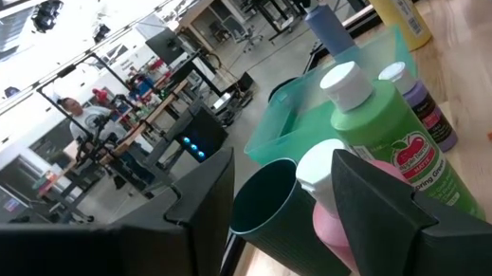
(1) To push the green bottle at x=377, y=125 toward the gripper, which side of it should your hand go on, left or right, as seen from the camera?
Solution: right
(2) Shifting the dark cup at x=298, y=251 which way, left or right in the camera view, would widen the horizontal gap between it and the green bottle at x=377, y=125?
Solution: left
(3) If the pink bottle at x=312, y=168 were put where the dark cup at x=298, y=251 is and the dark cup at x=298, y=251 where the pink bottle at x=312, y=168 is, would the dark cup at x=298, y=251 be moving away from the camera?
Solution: no
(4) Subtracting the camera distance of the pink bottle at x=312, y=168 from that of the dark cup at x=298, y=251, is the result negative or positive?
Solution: positive
